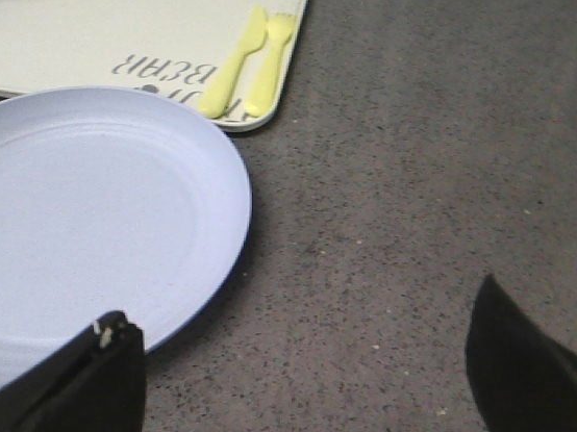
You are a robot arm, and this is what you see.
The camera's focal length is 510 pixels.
larger camera distance the spot at column 44, row 411 or the spot at column 220, row 30:
spot at column 220, row 30
distance the spot at column 253, row 223 to the spot at column 561, row 395 (millimetres):
271
nearer to lens (the spot at column 106, row 71 / the spot at column 38, row 405):
spot at column 38, row 405
the spot at column 540, row 326 camera range (millimetres):
300
depth at the spot at column 253, row 223 (millimetres):
342
camera-to-spot at column 561, row 395 distance (millimetres):
79
